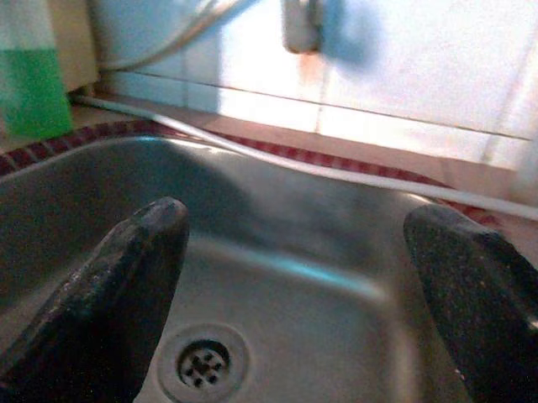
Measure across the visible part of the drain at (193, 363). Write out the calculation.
Real size ≈ 8.3 cm
Opposite edges: (157, 363), (247, 363)
Apparent size = 247 - 157 = 90 px
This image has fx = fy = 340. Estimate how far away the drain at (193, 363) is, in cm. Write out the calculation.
Depth = focal length * real size / apparent size = 340 * 8.3 / 90 = 31.4 cm
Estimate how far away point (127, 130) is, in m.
0.40
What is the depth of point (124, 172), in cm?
40.1
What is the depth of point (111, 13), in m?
0.45
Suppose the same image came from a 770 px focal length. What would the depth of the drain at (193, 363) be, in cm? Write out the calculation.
Depth = focal length * real size / apparent size = 770 * 8.3 / 90 = 71.0 cm
